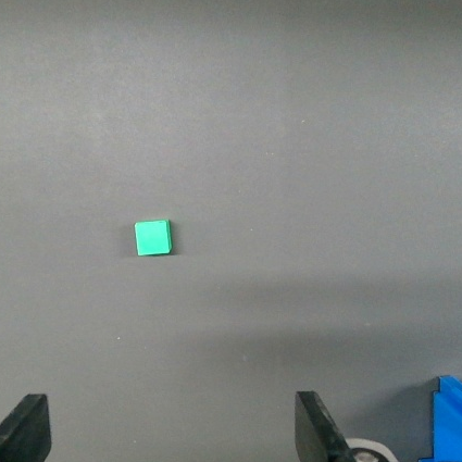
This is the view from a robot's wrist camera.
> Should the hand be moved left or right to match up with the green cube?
Left
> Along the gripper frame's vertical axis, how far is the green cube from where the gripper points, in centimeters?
Up by 5.8 cm
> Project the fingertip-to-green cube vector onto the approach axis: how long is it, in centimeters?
31.4 cm
